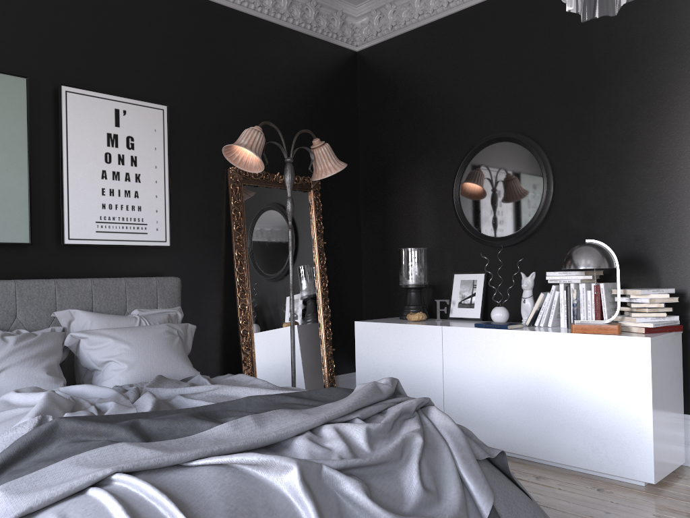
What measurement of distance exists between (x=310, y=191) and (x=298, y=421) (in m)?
3.39

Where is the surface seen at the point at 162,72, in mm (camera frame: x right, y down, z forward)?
(-1380, -1501, 4523)

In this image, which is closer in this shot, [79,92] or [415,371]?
[79,92]

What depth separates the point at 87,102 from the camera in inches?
161

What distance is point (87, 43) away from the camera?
13.6 ft

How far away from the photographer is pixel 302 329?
5239 mm

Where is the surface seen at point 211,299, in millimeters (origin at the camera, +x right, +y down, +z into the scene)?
(-1069, 225, 4775)

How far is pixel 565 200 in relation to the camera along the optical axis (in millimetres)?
4462

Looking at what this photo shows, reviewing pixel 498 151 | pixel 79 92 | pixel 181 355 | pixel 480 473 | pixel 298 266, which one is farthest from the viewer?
pixel 298 266

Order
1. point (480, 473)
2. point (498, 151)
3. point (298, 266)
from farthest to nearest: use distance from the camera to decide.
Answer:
point (298, 266) → point (498, 151) → point (480, 473)

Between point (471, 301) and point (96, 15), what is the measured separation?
3550mm

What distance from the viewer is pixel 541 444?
392 cm

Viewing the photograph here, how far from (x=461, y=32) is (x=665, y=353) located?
3.10 m

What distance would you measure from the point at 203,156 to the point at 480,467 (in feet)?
11.0

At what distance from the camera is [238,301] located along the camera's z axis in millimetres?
4809

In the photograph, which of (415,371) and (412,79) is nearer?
(415,371)

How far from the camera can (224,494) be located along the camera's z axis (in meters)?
1.82

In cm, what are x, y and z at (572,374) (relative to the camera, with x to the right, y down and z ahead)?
(143, 65, 376)

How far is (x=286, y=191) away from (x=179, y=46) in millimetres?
1446

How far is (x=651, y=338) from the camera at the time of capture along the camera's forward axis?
3.44 meters

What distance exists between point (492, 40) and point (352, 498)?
13.5 ft

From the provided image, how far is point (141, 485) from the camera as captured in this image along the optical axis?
173 centimetres

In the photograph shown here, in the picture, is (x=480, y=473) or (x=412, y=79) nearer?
(x=480, y=473)
